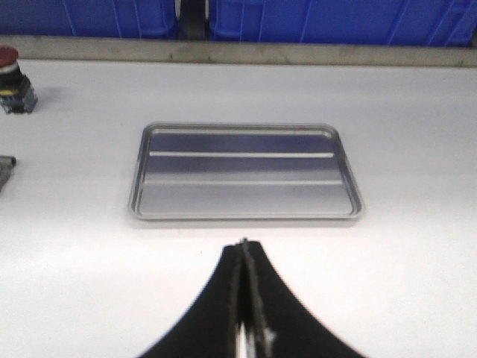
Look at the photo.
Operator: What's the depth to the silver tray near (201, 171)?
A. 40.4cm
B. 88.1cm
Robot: A
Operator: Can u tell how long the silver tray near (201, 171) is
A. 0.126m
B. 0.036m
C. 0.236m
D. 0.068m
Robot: C
